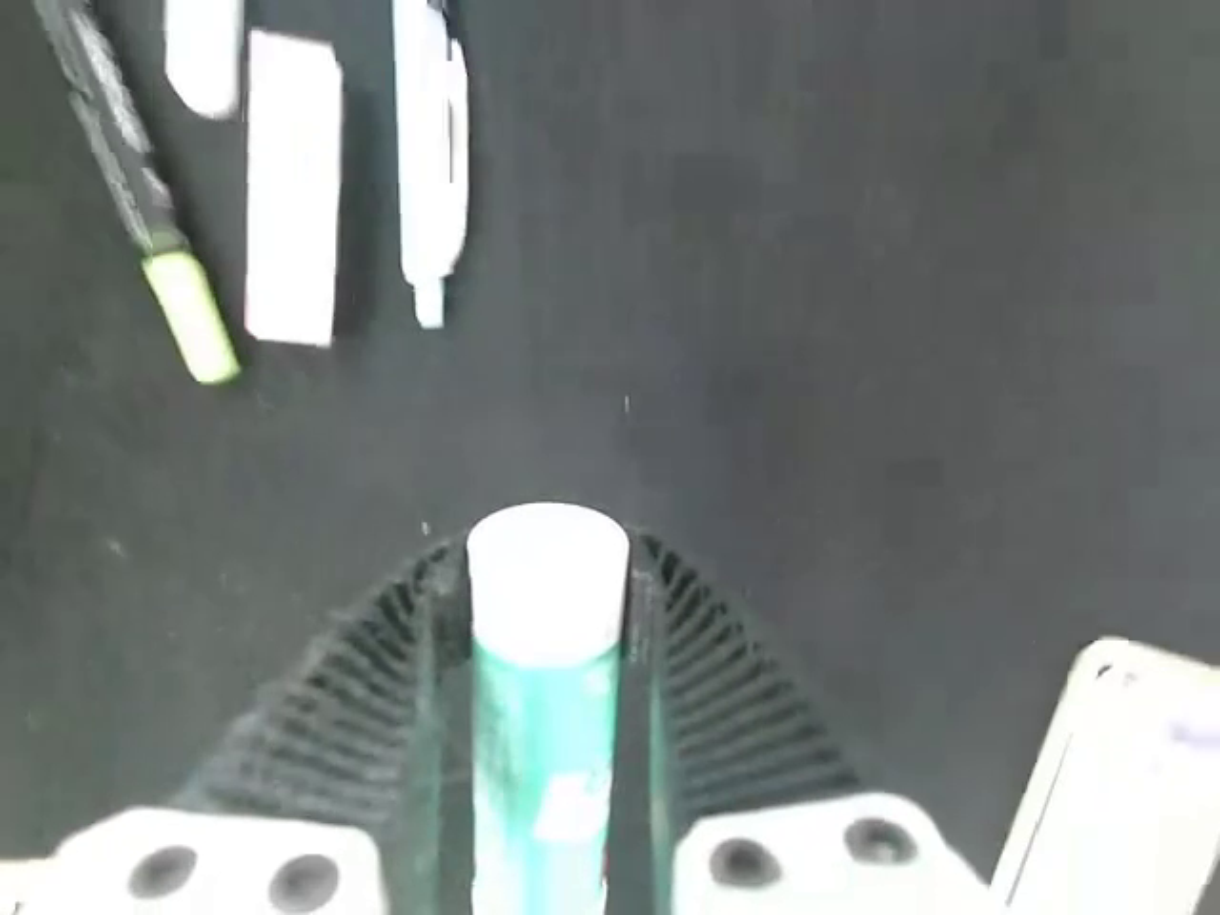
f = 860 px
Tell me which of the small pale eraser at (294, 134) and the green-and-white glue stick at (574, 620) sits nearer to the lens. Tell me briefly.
The green-and-white glue stick is closer.
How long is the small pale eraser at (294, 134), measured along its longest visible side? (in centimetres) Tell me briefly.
Probably 7 cm.
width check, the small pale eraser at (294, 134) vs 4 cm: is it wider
No.
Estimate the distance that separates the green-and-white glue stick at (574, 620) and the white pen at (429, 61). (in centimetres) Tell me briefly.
Roughly 14 cm.
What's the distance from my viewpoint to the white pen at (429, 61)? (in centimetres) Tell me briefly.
19 cm from the camera.
